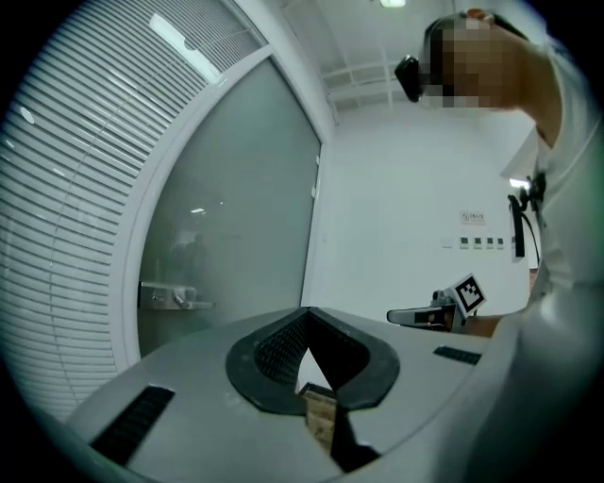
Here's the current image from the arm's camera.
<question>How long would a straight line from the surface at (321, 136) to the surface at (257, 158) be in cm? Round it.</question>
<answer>96</answer>
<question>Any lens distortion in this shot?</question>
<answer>Yes, strong fisheye with dark corners.</answer>
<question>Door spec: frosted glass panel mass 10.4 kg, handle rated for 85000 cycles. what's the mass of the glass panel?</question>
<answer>10.4 kg</answer>
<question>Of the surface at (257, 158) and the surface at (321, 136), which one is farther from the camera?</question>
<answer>surface at (321, 136)</answer>
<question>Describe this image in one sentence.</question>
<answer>A fisheye view past a grey and black gripper shows a person in a light top leaning in at the right, with a frosted glass door, a slatted panel and a white wall behind.</answer>
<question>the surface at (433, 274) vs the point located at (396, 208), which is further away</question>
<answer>point located at (396, 208)</answer>
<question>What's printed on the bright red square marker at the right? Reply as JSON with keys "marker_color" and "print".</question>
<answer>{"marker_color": "black and white, not red", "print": "a blocky fiducial-style pattern"}</answer>
